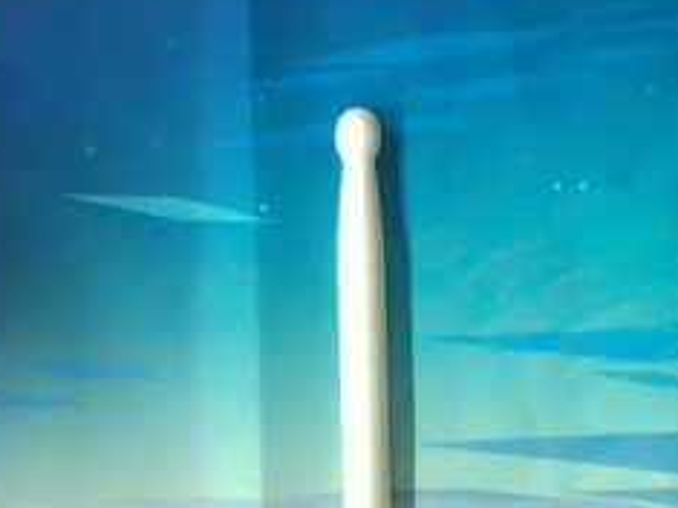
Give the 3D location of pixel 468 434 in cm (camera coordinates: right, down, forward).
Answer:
(4.2, 5.9, 43.1)

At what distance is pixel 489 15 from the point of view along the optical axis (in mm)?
424

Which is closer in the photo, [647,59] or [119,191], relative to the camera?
[647,59]

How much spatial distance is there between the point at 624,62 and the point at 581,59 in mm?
14

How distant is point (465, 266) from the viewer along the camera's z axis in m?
0.429

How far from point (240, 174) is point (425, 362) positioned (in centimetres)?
8.6

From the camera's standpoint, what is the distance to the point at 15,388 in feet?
1.487

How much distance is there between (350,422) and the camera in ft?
1.423

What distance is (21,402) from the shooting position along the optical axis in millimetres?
453

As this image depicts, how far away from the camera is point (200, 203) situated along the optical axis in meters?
0.441

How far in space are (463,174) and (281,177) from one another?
0.195ft

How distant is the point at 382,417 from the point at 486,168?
0.088 meters

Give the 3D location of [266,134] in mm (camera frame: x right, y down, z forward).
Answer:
(-23, -39, 437)

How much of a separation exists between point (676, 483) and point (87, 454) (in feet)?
0.632

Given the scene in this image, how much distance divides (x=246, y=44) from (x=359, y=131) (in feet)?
0.157

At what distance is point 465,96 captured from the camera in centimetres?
42.6

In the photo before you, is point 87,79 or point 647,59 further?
point 87,79

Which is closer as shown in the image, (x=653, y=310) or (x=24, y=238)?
(x=653, y=310)

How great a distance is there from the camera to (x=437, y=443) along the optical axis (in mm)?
433

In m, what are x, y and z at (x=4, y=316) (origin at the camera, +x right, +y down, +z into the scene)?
(-0.107, 0.020, 0.453)

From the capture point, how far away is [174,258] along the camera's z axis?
0.443 metres
